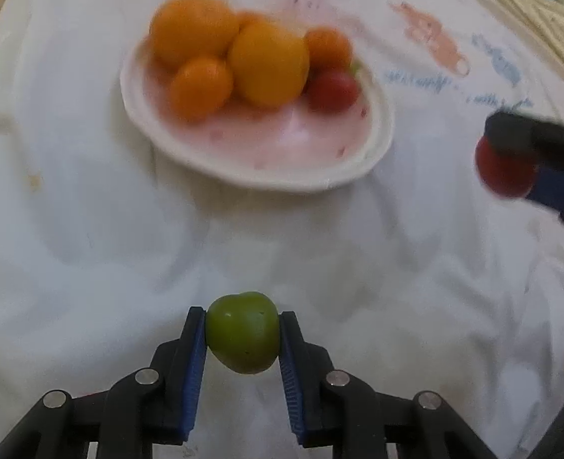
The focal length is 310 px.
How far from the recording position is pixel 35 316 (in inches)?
4.42

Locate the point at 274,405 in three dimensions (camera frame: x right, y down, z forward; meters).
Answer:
(-0.001, 0.089, 0.139)

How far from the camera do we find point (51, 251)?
0.130 metres

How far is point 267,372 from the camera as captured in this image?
0.481 feet

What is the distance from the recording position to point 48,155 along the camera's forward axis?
0.142 m

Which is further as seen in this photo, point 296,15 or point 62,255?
point 296,15

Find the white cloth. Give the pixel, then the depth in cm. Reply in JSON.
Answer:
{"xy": [63, 219], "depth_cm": 13.8}

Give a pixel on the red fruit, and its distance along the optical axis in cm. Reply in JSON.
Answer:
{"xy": [502, 169], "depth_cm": 9.8}

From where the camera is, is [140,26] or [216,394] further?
[140,26]

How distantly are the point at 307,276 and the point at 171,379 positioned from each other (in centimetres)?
11.2

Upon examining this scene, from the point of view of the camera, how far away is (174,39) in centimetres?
16.6

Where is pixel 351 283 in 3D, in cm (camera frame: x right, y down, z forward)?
(4.2, 3.2, 18.0)

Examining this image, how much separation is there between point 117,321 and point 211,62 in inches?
6.36

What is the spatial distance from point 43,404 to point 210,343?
6.6 centimetres

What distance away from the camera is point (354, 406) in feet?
0.219

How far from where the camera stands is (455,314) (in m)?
0.177

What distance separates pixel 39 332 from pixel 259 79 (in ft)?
0.634

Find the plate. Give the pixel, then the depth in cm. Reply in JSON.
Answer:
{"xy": [380, 139], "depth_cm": 20.3}

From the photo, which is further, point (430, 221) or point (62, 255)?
point (430, 221)

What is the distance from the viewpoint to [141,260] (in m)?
0.149

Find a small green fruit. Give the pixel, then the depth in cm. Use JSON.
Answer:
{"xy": [243, 331], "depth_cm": 10.6}
